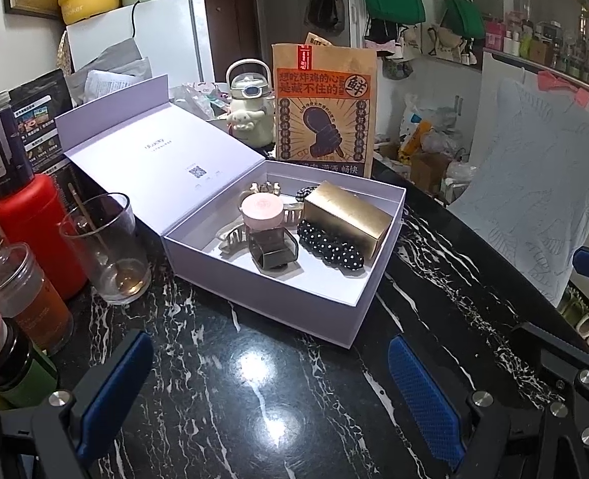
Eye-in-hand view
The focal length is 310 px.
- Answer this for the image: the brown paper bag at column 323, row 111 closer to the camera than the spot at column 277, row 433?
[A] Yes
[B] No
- B
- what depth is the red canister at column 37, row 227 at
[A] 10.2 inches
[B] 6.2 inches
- A
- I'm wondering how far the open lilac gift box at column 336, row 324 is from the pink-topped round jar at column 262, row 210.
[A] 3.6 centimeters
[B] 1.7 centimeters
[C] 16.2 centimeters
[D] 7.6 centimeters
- C
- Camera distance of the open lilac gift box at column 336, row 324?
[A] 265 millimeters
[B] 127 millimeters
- A
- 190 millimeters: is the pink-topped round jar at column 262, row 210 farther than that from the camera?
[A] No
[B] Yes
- B
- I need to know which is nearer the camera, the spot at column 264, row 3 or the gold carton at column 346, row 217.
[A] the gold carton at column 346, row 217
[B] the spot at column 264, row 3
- A
